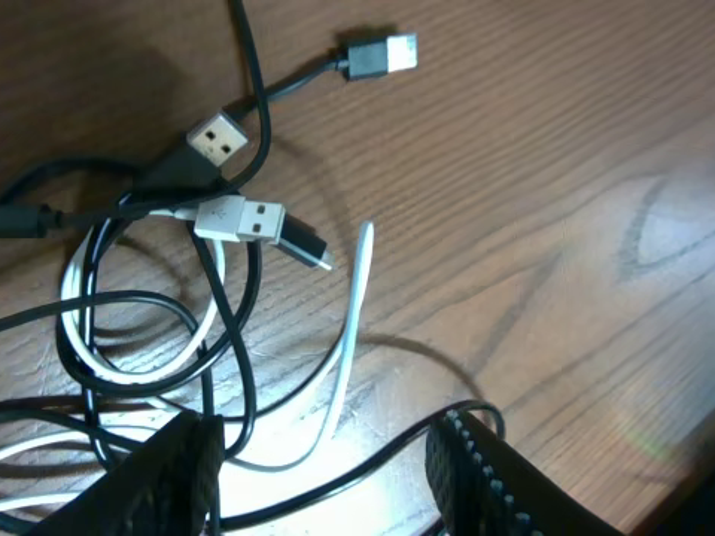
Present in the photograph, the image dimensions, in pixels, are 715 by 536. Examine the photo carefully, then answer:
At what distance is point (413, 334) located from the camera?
21.1 cm

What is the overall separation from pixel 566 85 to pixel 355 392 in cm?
17.1

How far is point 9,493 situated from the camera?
148 millimetres

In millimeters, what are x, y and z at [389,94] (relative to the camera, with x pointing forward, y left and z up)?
(191, -12, 68)

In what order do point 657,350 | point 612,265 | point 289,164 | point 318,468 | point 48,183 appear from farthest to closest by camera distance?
1. point 657,350
2. point 612,265
3. point 318,468
4. point 289,164
5. point 48,183

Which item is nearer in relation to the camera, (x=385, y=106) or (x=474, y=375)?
(x=385, y=106)

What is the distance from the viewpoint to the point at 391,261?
0.659 feet

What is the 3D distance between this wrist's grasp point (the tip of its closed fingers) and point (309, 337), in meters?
0.09

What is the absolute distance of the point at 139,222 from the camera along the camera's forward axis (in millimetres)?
155

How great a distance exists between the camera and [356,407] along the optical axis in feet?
0.67

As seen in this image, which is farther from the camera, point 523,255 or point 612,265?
point 612,265

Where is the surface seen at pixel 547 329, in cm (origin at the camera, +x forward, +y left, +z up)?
(24.7, -9.4, -3.1)

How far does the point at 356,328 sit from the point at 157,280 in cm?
8.0

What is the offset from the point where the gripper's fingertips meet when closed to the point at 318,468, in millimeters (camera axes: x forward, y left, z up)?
(103, 9, -49)

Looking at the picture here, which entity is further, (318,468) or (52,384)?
(318,468)

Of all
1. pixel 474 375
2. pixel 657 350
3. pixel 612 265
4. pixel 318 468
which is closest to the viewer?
pixel 318 468

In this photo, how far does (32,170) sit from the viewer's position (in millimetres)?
138

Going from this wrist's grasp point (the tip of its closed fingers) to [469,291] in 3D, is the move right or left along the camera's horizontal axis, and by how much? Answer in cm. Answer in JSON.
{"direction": "right", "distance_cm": 5.7}

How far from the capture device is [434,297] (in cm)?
21.3

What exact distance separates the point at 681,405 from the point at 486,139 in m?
0.22

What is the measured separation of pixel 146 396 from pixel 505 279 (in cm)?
16.2

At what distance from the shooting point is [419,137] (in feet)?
0.65

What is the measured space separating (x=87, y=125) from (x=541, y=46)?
192mm

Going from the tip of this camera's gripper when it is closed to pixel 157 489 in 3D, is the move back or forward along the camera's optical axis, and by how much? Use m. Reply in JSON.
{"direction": "back", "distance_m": 0.024}

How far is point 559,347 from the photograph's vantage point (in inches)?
9.96

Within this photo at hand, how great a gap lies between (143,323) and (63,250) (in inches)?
1.35

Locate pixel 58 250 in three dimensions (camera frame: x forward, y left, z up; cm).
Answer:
(14.5, 9.4, 0.5)
